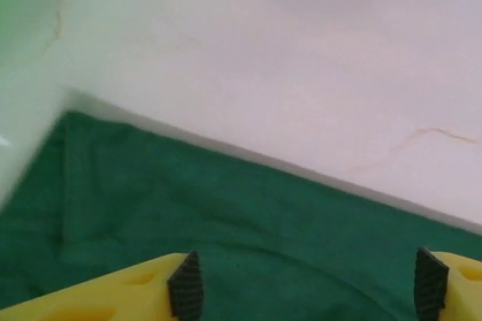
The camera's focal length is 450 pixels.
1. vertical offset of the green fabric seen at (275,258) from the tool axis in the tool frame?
Down by 11.2 cm
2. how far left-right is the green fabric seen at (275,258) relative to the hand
Left by 1.6 cm
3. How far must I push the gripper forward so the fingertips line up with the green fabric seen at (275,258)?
~12.0 cm
